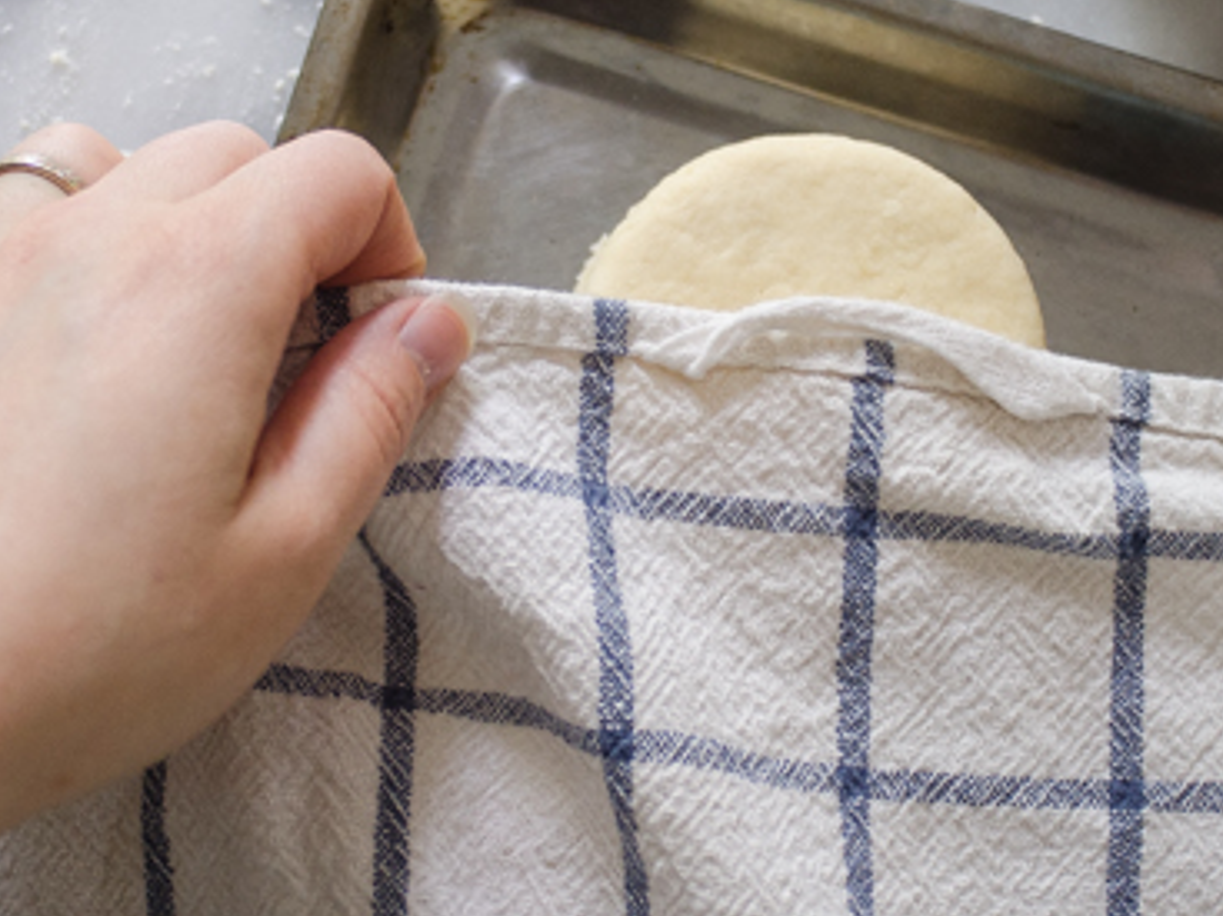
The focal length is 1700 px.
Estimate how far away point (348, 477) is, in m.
0.23
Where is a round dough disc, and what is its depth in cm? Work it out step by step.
Pixel: (818, 238)
Opposite edges: (598, 241), (1021, 258)
Size in pixels = sqrt((1021 - 598)^2 + (258 - 241)^2) = 423 px
Actual size: about 7.3 cm
Distance = focal length * actual size / size in pixels = 1700 * 7.3 / 423 = 29.3 cm
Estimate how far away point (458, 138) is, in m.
0.33
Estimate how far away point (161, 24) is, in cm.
35.0
